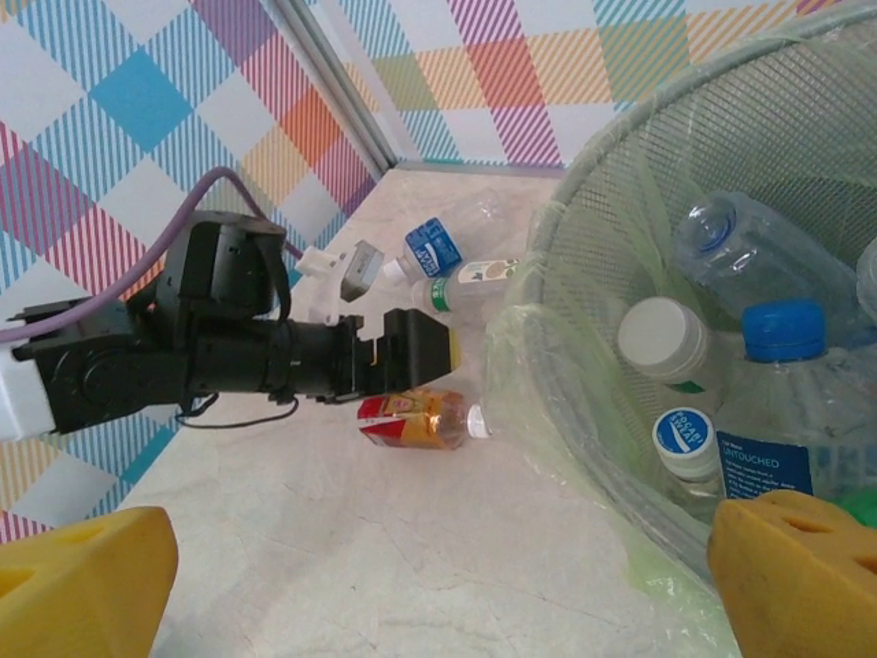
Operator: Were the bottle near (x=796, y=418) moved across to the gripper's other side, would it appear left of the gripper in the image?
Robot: Yes
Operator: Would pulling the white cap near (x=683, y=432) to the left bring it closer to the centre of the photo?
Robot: Yes
